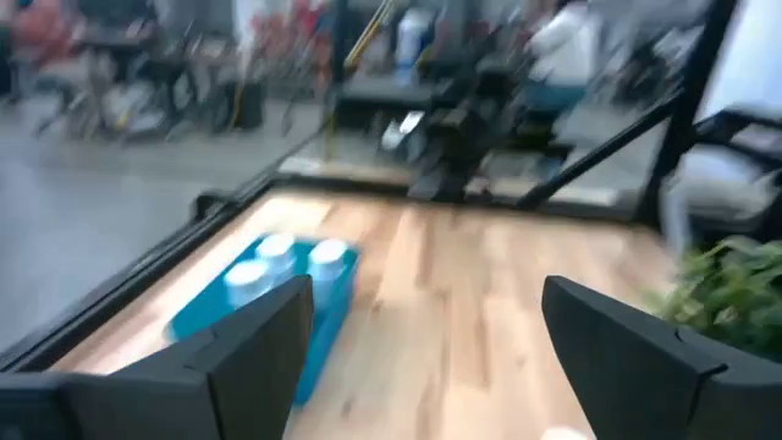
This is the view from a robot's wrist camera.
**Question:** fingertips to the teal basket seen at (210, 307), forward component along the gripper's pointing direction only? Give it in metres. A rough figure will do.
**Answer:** 0.23 metres.

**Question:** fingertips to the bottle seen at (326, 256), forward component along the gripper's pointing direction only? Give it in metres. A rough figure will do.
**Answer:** 0.31 metres.

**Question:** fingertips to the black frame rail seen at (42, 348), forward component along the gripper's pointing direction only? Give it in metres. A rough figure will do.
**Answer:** 0.21 metres.

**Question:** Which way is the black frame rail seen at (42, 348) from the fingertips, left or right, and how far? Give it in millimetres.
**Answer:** Left: 346 millimetres.

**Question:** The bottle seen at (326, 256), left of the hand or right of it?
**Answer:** Left.

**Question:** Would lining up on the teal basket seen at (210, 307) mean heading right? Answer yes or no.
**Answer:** No.

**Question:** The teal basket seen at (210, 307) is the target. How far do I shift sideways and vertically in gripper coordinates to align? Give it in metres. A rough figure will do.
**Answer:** Left: 0.19 metres; down: 0.15 metres.

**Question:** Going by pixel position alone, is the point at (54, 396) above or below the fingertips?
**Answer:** Below.

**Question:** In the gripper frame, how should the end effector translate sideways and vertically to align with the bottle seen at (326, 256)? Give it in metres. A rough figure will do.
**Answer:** Left: 0.09 metres; down: 0.13 metres.

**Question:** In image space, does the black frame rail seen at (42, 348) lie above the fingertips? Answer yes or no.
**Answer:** No.

